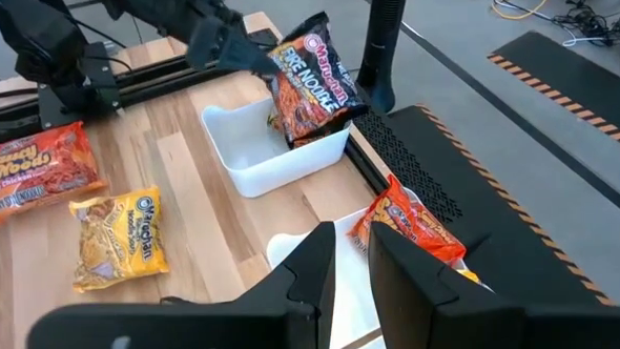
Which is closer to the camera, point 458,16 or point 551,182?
point 551,182

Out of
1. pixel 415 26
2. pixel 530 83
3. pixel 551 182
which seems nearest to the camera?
pixel 551 182

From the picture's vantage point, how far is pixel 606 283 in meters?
1.265

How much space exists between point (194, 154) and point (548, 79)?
2.218 meters

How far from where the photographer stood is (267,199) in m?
0.521

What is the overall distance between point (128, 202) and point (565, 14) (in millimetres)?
3090

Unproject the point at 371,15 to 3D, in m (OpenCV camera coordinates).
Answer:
(0.257, -0.664, 1.410)

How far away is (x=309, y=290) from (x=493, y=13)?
116.53 inches

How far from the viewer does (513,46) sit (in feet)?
7.151

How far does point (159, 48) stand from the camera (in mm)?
734

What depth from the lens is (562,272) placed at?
118.8cm

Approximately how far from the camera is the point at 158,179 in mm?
543

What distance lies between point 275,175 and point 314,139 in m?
0.082

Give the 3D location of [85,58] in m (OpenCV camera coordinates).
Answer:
(-0.423, -0.219, 0.648)

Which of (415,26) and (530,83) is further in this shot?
(415,26)

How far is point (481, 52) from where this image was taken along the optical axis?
2.161 meters

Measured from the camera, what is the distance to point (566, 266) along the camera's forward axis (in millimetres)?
1270

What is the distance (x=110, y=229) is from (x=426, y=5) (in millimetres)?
2687

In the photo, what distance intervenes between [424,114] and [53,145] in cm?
163.6

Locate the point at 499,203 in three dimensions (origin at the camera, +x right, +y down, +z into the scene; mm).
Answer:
(800, 122, 1397)

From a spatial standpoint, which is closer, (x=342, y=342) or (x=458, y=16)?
(x=342, y=342)

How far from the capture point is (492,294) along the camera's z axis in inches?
2.35

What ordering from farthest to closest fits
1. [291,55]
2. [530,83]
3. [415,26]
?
[415,26] → [530,83] → [291,55]
